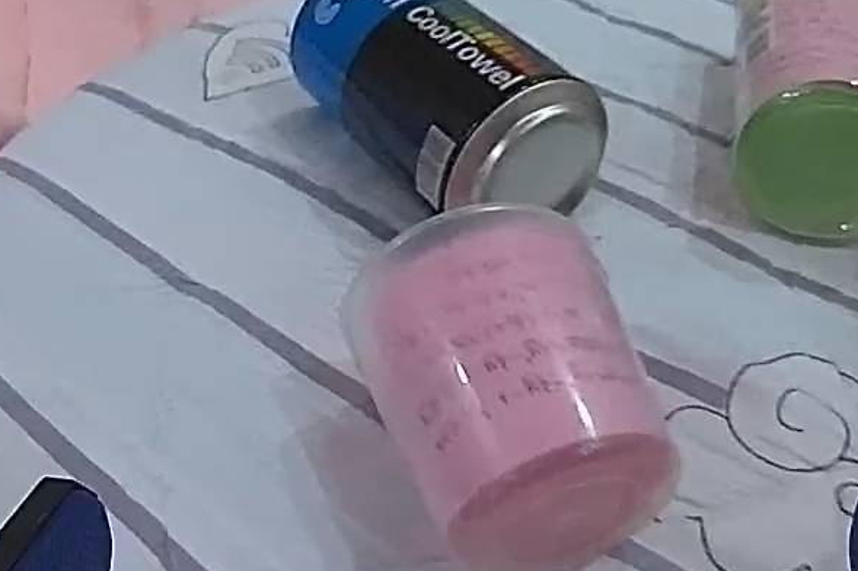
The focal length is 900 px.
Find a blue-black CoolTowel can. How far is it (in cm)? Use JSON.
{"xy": [481, 120], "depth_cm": 26.0}
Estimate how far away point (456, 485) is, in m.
0.176
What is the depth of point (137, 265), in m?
0.277
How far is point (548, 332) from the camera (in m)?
0.191
